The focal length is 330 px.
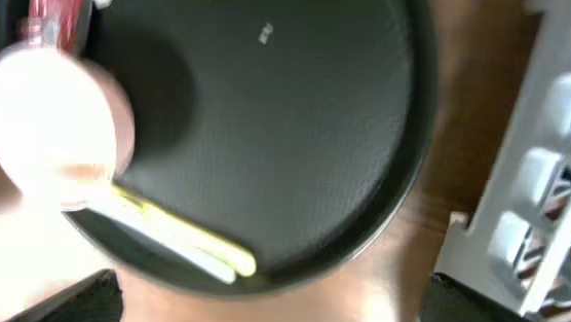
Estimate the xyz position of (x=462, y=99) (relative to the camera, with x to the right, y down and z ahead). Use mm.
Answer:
(128, -45, 247)

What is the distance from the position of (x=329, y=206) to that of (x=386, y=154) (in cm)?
6.3

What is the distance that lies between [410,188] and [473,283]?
0.241ft

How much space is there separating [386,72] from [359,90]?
0.022m

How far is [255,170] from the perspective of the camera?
28.6cm

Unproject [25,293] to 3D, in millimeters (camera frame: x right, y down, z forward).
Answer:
(-316, 161, 384)

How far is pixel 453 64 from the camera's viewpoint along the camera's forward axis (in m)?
0.242

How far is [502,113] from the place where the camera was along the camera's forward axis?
0.245m

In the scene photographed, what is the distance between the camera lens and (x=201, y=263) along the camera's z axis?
12.48 inches

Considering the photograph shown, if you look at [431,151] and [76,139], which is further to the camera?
[76,139]

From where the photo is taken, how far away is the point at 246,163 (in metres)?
0.286

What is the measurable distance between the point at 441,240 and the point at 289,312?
0.156 m

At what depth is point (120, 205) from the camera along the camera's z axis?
31.5 centimetres

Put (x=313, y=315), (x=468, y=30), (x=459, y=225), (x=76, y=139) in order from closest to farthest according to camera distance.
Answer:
(x=468, y=30) → (x=459, y=225) → (x=76, y=139) → (x=313, y=315)

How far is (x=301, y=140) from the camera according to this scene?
272 millimetres

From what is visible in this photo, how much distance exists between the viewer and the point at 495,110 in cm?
24.5

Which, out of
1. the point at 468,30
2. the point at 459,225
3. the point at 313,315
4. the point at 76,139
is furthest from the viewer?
the point at 313,315

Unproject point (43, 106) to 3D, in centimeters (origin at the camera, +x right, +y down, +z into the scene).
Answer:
(-21.1, -4.8, 28.0)

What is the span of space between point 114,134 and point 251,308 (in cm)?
21.0

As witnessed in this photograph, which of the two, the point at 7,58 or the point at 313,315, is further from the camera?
the point at 313,315

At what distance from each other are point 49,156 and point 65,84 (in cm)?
7.0

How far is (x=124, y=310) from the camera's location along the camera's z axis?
0.361 metres
